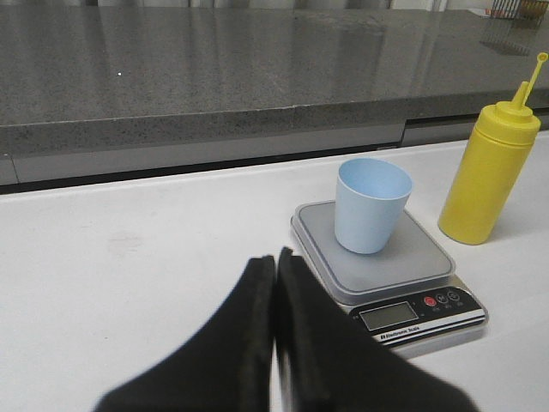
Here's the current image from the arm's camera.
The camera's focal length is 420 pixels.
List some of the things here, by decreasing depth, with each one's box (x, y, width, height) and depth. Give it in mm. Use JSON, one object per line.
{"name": "light blue cup", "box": [335, 158, 78, 96], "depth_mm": 456}
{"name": "yellow squeeze bottle", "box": [438, 53, 111, 192], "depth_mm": 440}
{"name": "digital kitchen scale", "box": [292, 201, 196, 157], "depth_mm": 427}

